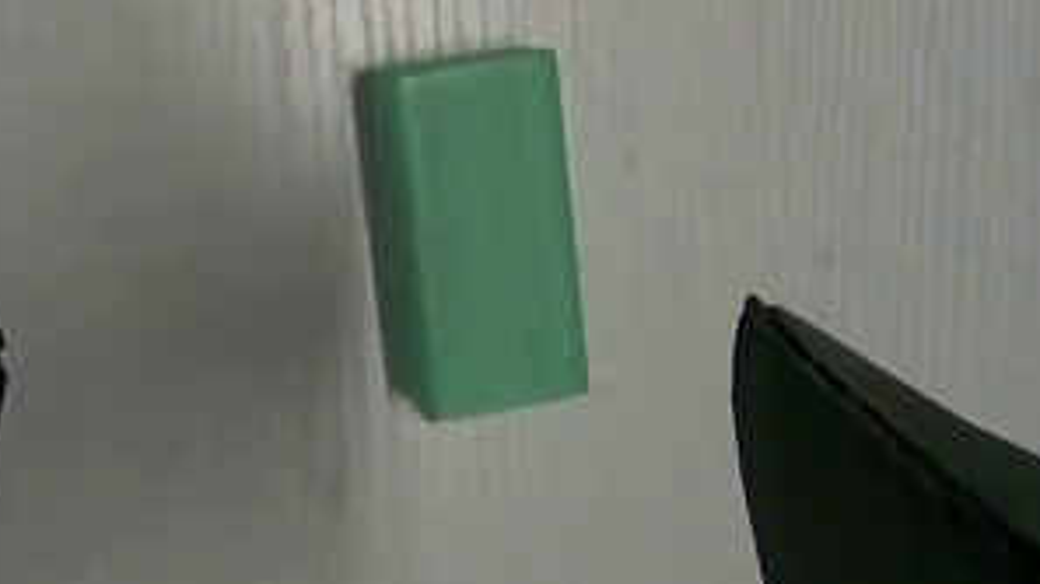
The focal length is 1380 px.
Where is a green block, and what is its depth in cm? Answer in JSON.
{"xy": [463, 141], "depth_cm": 22.5}
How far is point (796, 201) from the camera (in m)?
0.256
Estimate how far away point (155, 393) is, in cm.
23.2
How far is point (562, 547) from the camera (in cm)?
25.3
